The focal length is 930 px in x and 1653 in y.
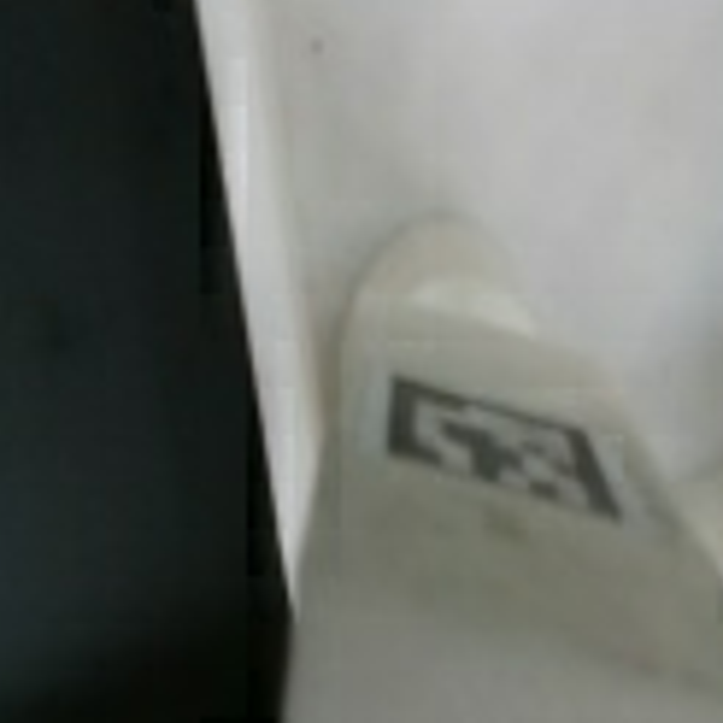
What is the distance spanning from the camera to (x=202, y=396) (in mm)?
161

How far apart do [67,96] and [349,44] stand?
46 millimetres

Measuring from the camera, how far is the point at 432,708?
6.2 cm

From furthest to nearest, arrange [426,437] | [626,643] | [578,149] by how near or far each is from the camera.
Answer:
[578,149], [426,437], [626,643]

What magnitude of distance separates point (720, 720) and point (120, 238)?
0.12 meters

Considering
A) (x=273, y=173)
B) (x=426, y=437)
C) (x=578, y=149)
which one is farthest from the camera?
(x=578, y=149)

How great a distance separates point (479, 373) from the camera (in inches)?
4.47

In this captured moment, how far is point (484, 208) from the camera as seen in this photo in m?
0.15

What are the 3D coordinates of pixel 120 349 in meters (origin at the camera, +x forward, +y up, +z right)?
(0.159, 0.001, -0.041)

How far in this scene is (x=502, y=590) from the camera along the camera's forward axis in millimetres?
67

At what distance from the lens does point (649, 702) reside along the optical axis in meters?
0.06

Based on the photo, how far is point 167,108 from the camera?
0.15 metres

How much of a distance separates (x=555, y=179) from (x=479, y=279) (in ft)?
0.06

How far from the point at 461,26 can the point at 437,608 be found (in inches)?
3.75

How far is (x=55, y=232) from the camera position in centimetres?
15.6

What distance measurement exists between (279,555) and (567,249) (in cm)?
5.8

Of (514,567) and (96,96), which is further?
(96,96)

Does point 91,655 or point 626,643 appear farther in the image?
point 91,655

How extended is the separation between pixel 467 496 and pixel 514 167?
3.01 inches

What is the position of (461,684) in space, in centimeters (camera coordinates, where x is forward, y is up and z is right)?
(6.2, -1.2, 0.7)

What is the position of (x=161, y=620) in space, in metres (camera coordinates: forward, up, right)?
(0.167, -0.027, -0.036)

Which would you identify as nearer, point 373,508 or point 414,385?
point 373,508

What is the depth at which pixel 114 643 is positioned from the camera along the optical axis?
0.17 m
